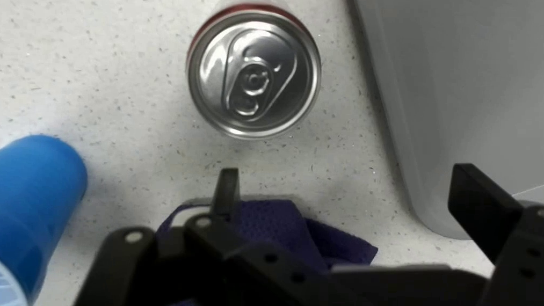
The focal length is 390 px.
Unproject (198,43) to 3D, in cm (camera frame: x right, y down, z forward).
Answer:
(-2.8, -4.2, 14.9)

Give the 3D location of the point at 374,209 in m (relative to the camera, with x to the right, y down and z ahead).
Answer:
(0.082, 0.045, 0.316)

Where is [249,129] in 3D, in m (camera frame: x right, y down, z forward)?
(-0.009, -0.010, 0.166)

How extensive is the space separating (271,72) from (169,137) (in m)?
0.145

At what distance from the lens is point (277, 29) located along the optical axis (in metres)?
0.148

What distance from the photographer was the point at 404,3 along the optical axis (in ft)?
0.797

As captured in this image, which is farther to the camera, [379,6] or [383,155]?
[383,155]

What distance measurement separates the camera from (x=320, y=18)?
0.247 m

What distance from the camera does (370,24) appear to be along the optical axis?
232 millimetres

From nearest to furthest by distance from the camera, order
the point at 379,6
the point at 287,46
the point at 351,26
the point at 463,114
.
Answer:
the point at 287,46
the point at 379,6
the point at 351,26
the point at 463,114

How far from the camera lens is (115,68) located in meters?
0.254

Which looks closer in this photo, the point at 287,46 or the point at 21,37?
the point at 287,46

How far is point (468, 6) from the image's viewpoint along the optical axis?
0.246 metres

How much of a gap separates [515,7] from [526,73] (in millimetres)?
48

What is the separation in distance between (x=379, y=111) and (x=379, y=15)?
0.235 ft

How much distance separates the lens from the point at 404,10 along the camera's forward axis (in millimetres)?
245

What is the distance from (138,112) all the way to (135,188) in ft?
0.201

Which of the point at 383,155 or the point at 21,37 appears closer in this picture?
the point at 21,37

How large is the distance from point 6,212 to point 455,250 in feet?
1.071

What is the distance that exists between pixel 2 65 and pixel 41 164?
0.234 feet

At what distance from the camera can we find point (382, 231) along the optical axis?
32.6cm

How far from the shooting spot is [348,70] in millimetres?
263

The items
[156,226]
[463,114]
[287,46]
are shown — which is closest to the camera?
[287,46]
